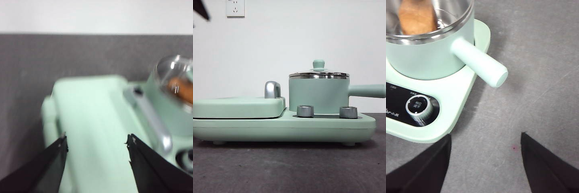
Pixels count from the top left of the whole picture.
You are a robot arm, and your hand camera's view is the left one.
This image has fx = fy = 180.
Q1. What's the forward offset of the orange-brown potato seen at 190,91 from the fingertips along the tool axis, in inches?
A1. 8.7 in

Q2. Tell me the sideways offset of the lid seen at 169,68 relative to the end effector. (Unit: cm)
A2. right by 15.4 cm

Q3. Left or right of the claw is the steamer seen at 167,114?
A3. right

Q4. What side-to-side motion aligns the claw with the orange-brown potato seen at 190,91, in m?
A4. right by 0.171 m

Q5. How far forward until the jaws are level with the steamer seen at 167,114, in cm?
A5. 20.2 cm

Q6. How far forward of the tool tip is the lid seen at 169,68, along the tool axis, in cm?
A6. 28.8 cm

